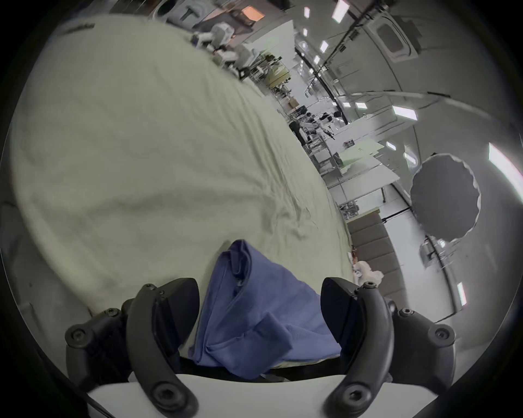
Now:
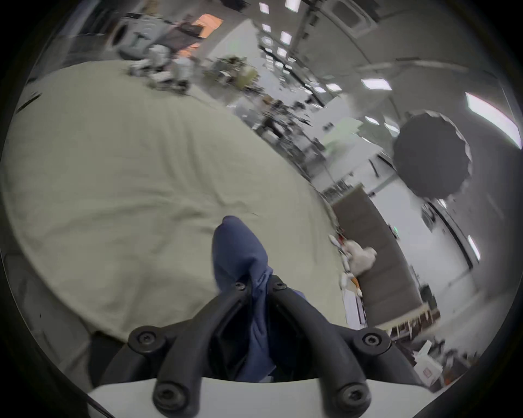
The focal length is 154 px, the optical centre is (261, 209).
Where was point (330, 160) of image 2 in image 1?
[346, 177]
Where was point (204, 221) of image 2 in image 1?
[289, 223]
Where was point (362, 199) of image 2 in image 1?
[376, 224]
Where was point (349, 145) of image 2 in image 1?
[367, 166]
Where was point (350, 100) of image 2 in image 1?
[374, 122]
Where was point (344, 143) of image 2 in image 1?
[362, 163]
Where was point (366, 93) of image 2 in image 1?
[391, 119]
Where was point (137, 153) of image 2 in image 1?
[228, 129]
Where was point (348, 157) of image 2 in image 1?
[364, 178]
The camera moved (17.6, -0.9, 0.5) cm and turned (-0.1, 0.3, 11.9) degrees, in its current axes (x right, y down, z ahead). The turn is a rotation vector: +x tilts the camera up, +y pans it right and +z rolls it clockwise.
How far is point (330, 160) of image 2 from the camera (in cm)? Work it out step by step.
Same point in image 1: (346, 177)
Lens distortion: too large to triangulate
Depth by eye ≈ 347.9 cm
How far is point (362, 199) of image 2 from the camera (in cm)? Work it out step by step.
Same point in image 1: (376, 224)
Lens distortion: too large to triangulate
Depth by eye ≈ 111.7 cm
